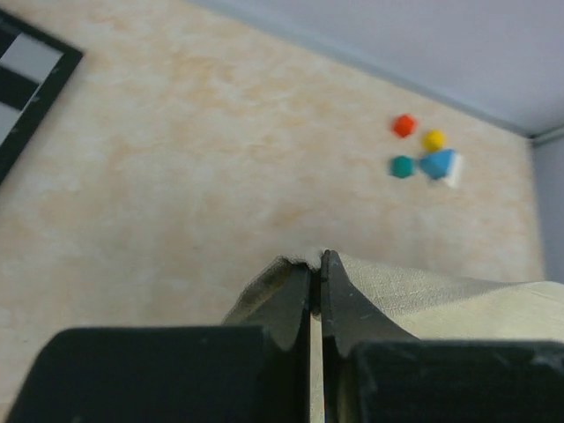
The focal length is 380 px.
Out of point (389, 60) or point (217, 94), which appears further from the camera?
point (389, 60)

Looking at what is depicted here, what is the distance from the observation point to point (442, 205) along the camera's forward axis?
59.7 centimetres

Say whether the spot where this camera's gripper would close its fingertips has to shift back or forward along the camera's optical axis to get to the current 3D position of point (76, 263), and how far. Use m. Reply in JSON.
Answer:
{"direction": "forward", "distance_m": 0.228}

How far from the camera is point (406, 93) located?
0.618m

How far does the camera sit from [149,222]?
0.411 meters

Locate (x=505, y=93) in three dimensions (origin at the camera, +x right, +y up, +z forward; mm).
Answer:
(405, 213, 649)

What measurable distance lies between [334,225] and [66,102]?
0.330 m

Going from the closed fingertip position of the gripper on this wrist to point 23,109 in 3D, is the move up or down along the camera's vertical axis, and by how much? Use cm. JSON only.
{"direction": "up", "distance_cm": 11.3}

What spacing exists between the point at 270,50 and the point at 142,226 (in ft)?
0.957

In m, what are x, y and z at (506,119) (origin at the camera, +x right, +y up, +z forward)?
(0.452, 0.186, 0.722)

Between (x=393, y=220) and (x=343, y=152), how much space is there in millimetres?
125

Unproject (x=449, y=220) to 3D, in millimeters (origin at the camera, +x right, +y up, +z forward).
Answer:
(274, -15, 596)

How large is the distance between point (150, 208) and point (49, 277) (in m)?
0.108

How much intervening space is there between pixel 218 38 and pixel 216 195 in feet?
0.683

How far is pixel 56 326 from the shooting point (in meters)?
0.360

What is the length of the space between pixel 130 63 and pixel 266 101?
163mm

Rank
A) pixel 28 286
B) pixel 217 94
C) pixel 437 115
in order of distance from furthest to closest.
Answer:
pixel 437 115, pixel 217 94, pixel 28 286

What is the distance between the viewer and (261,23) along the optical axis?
1.728 ft

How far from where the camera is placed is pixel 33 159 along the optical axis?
1.253ft

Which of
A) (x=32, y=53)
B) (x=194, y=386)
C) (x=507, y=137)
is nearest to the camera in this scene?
(x=194, y=386)

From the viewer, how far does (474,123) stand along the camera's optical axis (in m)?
0.679

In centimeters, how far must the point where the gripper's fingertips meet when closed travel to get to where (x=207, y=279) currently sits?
29.5

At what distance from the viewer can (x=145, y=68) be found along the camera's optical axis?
17.61 inches

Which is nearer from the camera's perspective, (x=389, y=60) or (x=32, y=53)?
(x=32, y=53)

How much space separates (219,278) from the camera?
428 millimetres

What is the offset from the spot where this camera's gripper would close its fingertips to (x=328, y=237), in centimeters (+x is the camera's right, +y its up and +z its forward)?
(4.7, -1.5, 34.7)

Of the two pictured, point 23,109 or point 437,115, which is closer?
point 23,109
